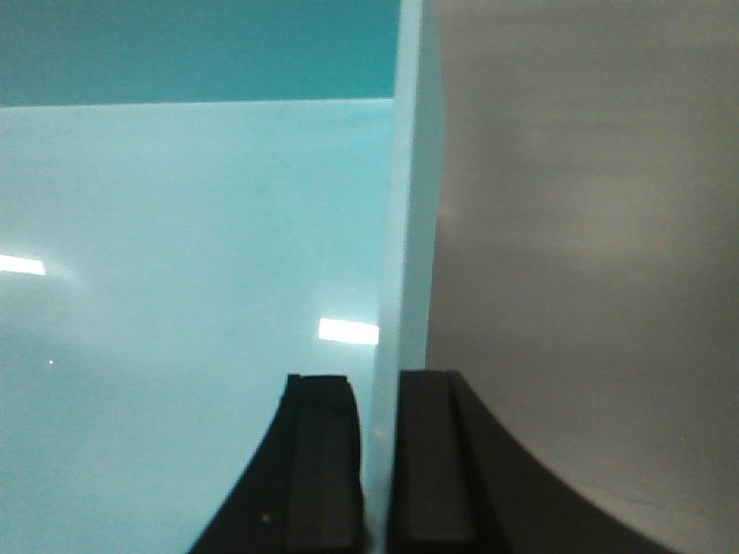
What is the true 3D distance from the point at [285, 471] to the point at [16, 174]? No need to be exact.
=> 9 in or so.
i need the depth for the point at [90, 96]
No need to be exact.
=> I'd say 9 in.
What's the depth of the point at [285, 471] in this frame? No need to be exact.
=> I'd say 3 in.
